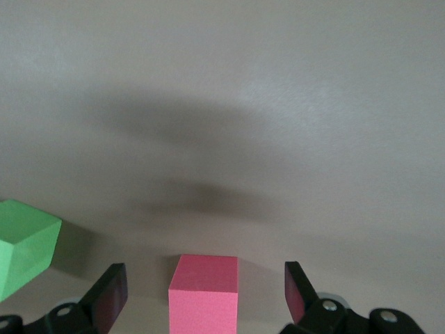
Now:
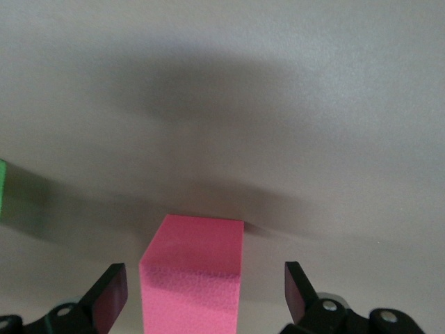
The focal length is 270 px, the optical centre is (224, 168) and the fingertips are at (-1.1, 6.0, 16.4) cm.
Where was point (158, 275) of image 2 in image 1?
[181, 298]
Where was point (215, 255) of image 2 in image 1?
[220, 282]
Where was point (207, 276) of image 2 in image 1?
[215, 296]
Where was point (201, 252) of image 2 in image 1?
[209, 280]
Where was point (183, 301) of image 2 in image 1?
[199, 316]
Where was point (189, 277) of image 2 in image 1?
[202, 298]
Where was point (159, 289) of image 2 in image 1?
[182, 308]
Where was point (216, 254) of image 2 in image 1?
[220, 281]
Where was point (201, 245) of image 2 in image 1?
[209, 275]
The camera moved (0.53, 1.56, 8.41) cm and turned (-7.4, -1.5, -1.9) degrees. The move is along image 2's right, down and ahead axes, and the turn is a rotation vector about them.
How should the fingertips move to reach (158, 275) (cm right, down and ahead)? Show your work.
Match in image 1: (181, 298)
Lens distortion: small
Without the rotation = (181, 298) rotated by (7.4, 1.5, 1.9) degrees = (187, 256)
Parallax in x = 187 - 158 = 29 px
Pixels from centre = 187 - 224 = -37 px
Depth = (focal length * move right - pixels from centre * move ahead) / parallax = (270 * 0.53 - (-37) * 8.41) / 29 = (143.1 - (-311.17)) / 29 = 454.27 / 29 = 15.7 cm
Right of the camera = (x - centre x) * depth / focal length = (158 - 224) * 15.7 / 270 = -3.8 cm
Down from the camera = (y - centre y) * depth / focal length = (275 - 168) * 15.7 / 270 = 6.2 cm
Offset = (right, down, depth) - fingertips = (-3.8, 6.2, 15.7) - (-1.1, 6.0, 16.4) = (-2.7, 0.2, -0.7) cm
Would the fingertips close on that exact spot? maybe
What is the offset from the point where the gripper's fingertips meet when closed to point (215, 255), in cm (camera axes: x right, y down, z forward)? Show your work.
Match in image 1: (220, 282)
Lens distortion: small
Without the rotation = (220, 282) rotated by (7.4, 1.5, 1.9) degrees = (224, 243)
Parallax in y = 243 - 255 = -12 px
Pixels from centre = 243 - 168 = 75 px
Depth = (focal length * move down - pixels from centre * move ahead) / parallax = (270 * 1.56 - 75 * 8.41) / (-12) = (421.2 - 630.75) / (-12) = -209.55 / (-12) = 17.5 cm
Right of the camera = (x - centre x) * depth / focal length = (215 - 224) * 17.5 / 270 = -0.6 cm
Down from the camera = (y - centre y) * depth / focal length = (255 - 168) * 17.5 / 270 = 5.6 cm
Offset = (right, down, depth) - fingertips = (-0.6, 5.6, 17.5) - (-1.1, 6.0, 16.4) = (0.5, -0.4, 1.1) cm
Would the fingertips close on that exact spot? maybe
